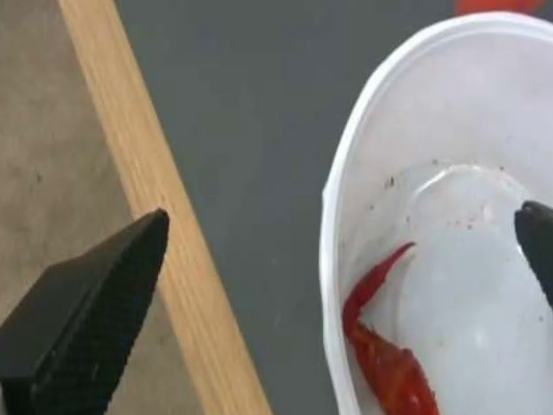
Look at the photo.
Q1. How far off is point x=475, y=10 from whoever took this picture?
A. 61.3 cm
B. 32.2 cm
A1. B.

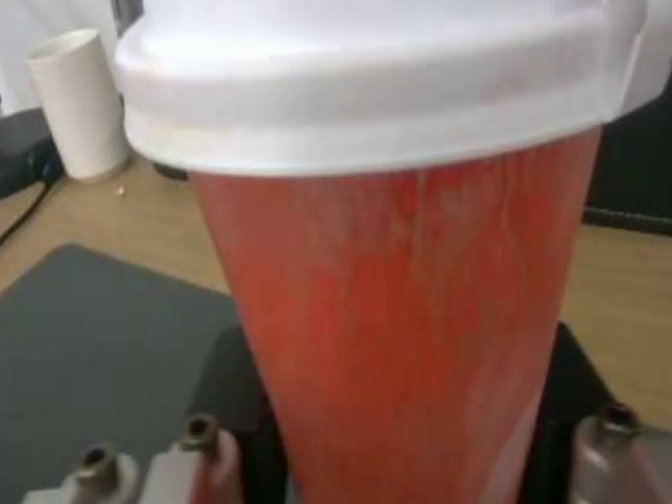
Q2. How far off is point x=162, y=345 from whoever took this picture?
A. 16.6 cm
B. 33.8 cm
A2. B.

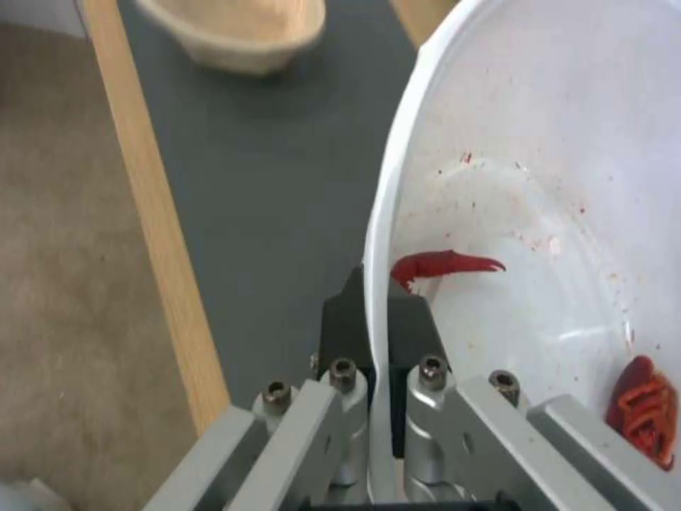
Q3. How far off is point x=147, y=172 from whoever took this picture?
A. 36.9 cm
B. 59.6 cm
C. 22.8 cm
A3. A.

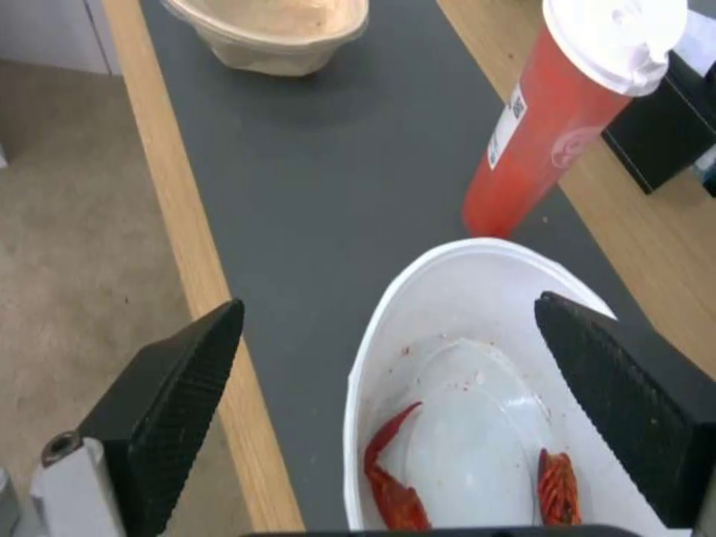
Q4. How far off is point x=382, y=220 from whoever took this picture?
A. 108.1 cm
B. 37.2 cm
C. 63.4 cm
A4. B.

